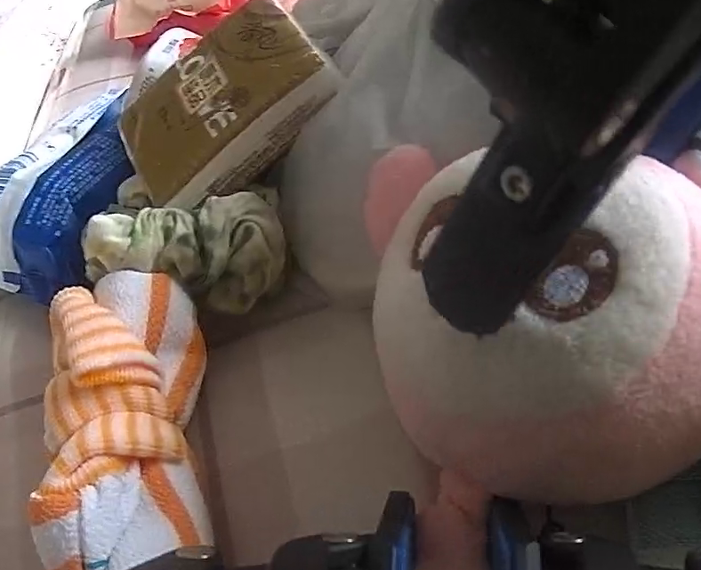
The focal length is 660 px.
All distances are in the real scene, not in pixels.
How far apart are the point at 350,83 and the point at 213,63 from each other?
5.1 cm

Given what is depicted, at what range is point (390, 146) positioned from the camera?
0.192 meters

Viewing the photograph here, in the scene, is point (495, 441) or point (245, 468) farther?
point (245, 468)

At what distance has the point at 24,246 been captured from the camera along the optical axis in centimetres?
24.6

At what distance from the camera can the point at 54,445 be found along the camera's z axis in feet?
0.562

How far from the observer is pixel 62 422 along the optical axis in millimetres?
170

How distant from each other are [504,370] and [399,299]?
0.031 metres

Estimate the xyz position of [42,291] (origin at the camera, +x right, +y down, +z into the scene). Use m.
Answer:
(-0.128, 0.000, 0.253)

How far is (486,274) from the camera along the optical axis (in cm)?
9.5

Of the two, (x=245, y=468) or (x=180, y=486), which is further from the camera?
(x=245, y=468)

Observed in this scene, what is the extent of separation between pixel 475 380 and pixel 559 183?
5.4 centimetres

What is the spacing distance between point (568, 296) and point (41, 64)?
1.576 feet

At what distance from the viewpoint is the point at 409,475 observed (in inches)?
7.12

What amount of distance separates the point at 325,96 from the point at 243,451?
0.116 metres

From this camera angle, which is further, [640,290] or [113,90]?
[113,90]

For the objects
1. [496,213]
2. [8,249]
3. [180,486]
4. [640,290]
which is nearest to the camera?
[496,213]

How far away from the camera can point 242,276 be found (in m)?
0.218

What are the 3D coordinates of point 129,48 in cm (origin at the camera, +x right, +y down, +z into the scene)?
(-18.0, -18.8, 48.5)

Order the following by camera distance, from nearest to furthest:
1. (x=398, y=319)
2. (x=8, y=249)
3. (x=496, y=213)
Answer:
(x=496, y=213), (x=398, y=319), (x=8, y=249)

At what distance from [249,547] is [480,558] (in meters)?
0.074

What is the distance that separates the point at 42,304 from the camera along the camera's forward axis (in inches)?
10.59

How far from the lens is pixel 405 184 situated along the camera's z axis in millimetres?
177

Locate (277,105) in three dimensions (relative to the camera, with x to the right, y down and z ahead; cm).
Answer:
(-2.4, -5.8, 20.8)
